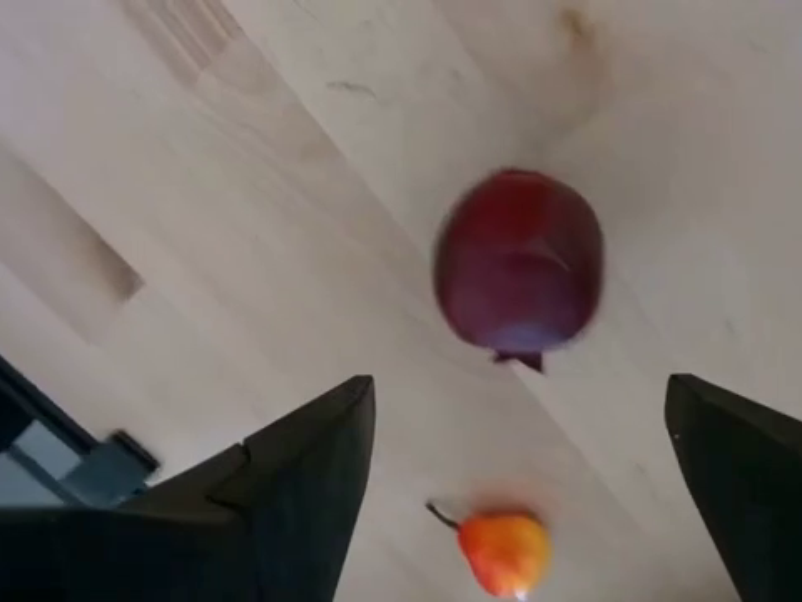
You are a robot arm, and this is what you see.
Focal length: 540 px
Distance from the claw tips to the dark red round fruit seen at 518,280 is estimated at 3 cm.
